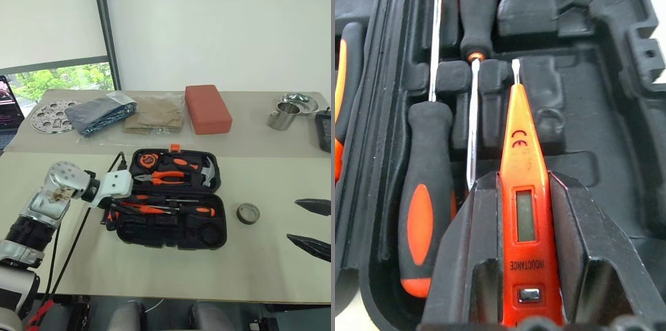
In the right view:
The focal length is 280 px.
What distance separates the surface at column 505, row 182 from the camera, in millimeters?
91 millimeters

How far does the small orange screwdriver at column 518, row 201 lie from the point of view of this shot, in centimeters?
8.6 centimeters

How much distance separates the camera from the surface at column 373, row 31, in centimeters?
16.0 centimeters

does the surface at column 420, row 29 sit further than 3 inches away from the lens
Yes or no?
Yes

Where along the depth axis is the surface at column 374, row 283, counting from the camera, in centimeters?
11.0 centimeters

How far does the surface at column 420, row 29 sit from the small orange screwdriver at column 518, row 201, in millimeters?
136 millimeters

